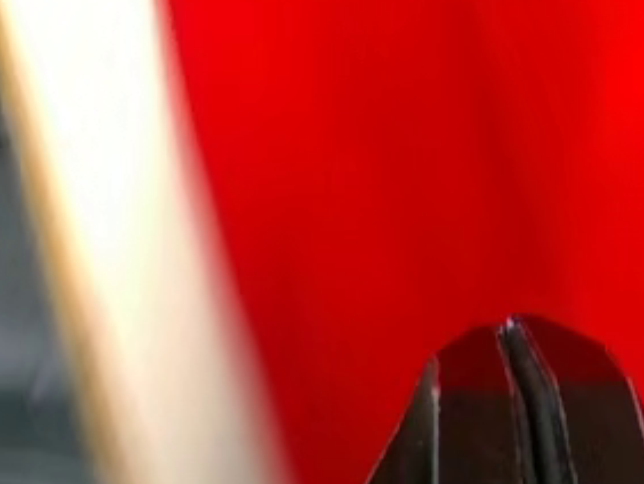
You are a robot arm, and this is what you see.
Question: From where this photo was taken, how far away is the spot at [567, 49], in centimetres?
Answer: 14.8 centimetres.

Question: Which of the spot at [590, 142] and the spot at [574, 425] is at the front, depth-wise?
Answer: The spot at [574, 425].

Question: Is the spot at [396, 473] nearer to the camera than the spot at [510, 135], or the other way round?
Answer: The spot at [396, 473].

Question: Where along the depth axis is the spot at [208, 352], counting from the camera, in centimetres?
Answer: 15.8 centimetres.

